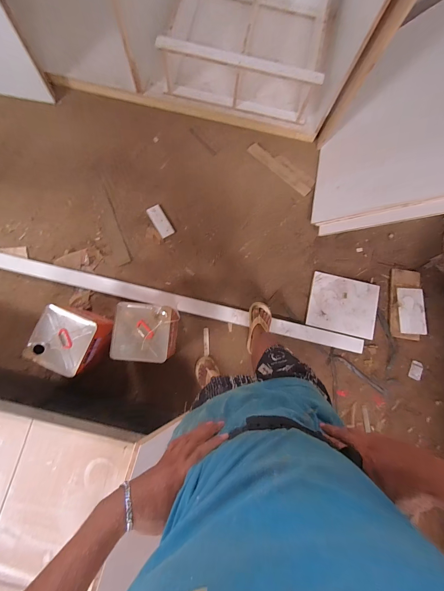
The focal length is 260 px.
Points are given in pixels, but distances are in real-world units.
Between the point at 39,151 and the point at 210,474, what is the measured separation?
1.895m

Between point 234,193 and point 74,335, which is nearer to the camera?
point 74,335

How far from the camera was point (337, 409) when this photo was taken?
1373 millimetres

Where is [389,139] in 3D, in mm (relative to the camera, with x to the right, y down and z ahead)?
(795, -743, 1228)

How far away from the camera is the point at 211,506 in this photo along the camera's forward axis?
0.268 meters

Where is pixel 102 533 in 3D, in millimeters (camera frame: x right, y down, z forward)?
(-149, 294, 329)

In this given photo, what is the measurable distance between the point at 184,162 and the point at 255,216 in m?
0.512

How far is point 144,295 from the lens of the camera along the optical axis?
4.586 feet

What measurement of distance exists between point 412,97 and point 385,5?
0.390 metres

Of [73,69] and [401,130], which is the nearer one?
[401,130]

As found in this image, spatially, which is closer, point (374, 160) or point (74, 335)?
point (74, 335)

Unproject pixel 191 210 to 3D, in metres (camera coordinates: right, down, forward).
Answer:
(-0.168, -0.473, 1.437)

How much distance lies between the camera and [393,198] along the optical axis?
127.1 cm

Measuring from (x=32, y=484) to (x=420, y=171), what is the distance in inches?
78.82

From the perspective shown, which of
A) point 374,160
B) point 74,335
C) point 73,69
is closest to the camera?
point 74,335

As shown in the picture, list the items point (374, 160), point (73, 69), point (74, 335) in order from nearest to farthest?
point (74, 335) → point (374, 160) → point (73, 69)

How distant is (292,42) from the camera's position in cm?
158.9

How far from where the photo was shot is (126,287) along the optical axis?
4.509 ft

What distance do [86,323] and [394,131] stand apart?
1624 millimetres

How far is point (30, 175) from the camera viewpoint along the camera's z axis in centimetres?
147.4

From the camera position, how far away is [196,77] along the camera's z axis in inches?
56.70

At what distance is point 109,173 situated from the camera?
1.450 meters

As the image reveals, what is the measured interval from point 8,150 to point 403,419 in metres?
2.637
